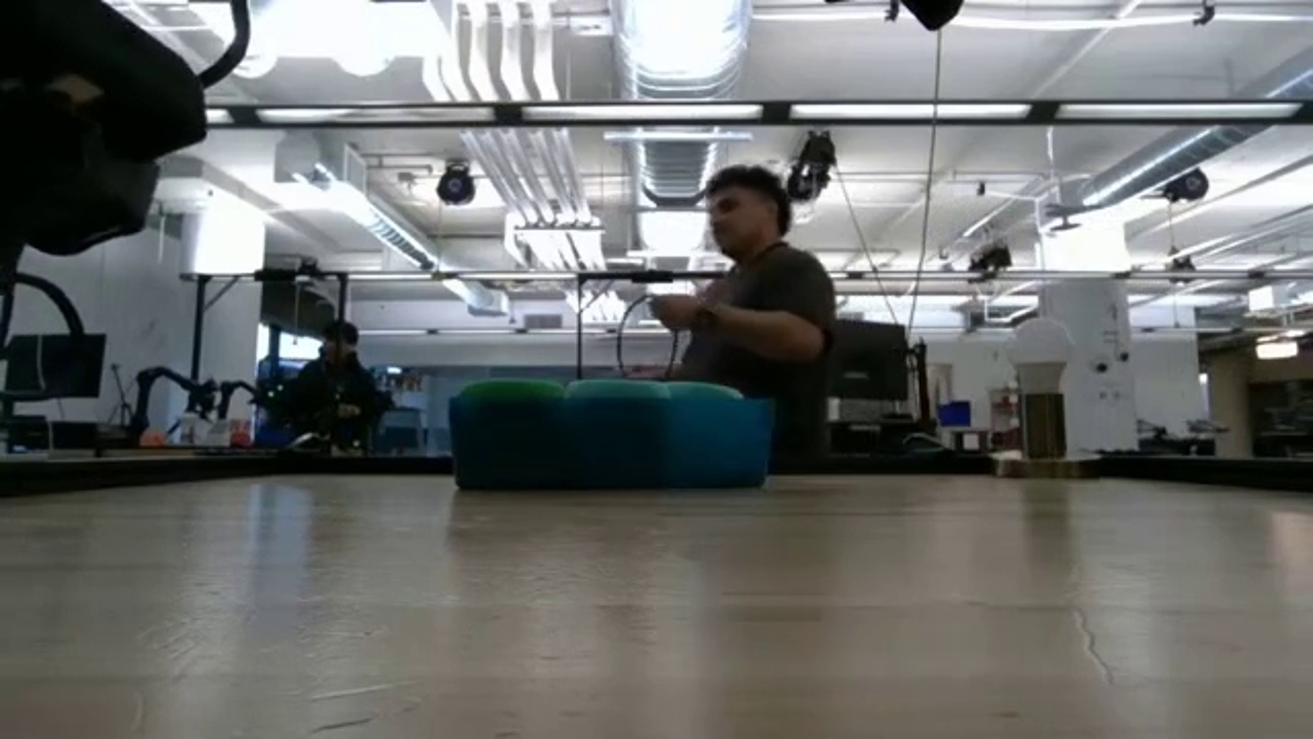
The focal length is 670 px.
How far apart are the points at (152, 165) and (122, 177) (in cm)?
1.9
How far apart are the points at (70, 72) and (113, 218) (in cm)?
9.9
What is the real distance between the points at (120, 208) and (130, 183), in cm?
1.0
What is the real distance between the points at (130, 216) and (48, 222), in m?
0.029
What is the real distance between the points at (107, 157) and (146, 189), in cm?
1.7
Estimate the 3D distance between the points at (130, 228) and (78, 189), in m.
0.065
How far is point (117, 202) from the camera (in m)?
0.256
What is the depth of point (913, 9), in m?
0.437
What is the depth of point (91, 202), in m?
0.254
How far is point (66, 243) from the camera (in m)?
0.270
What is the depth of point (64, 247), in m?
0.269
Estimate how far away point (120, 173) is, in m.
0.255
